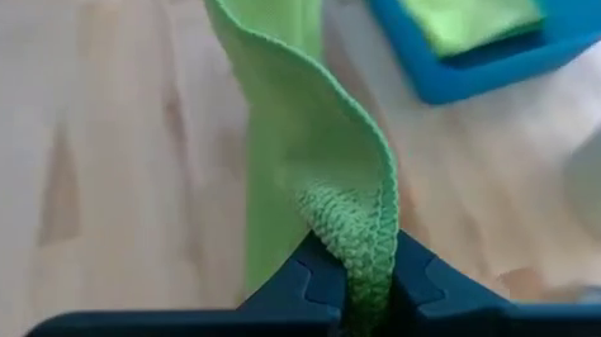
Q1. The surface at (32, 128) and the surface at (547, 226): distance? A rough figure will do.
A1. 0.46 m

Q2. between the surface at (322, 101) and the surface at (22, 302) which is further from camera
A2. The surface at (22, 302)

Q3. Along the viewing direction, how far away is the surface at (32, 128)? A rough figure will do.
A3. 0.37 m

Q4. Is it the case that the surface at (530, 24) is closer to the camera than the surface at (547, 226)?
A4. No

Q5. Camera distance of the surface at (107, 231)? A rough figure will do.
A5. 0.33 m

